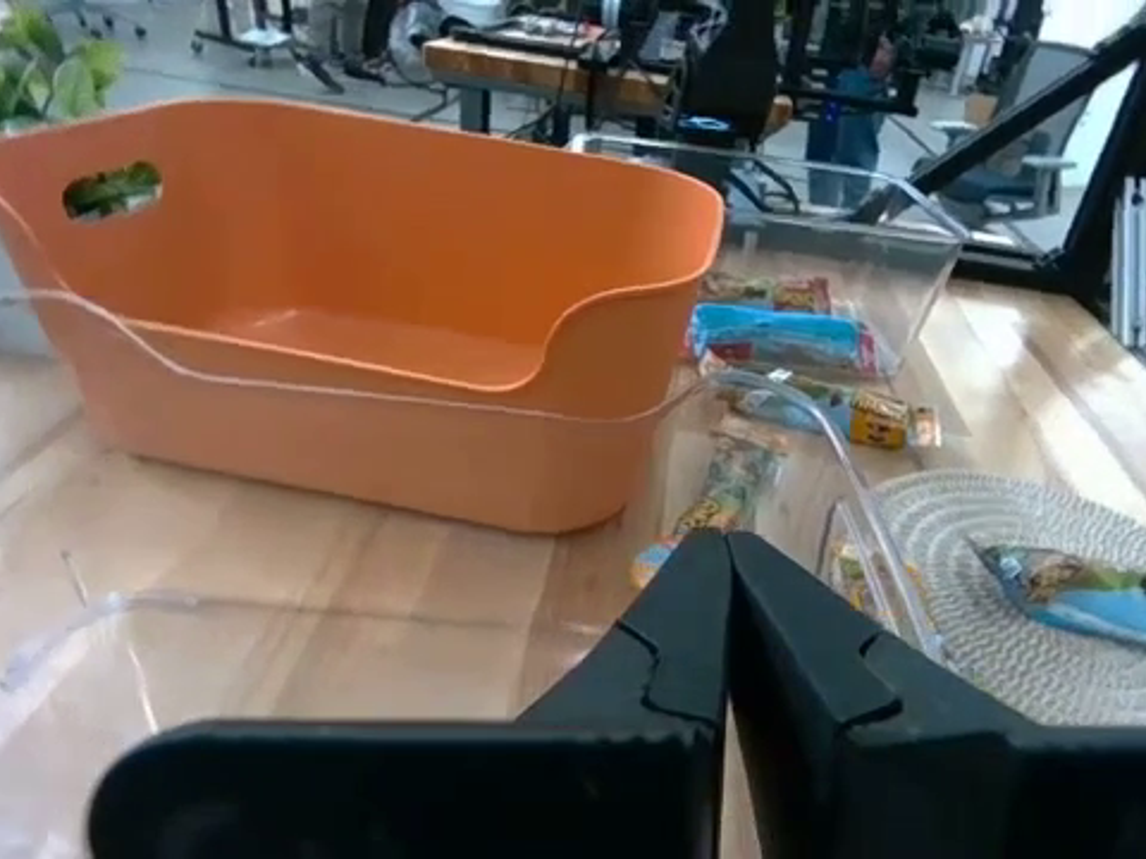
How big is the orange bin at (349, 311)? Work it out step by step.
Real span ≈ 25.4 cm
Edges: (3, 239), (674, 365)
Apparent span = sqrt((674 - 3)^2 + (365 - 239)^2) = 683 px
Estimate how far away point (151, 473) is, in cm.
31.6
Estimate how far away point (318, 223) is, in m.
0.432
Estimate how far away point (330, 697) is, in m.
0.239
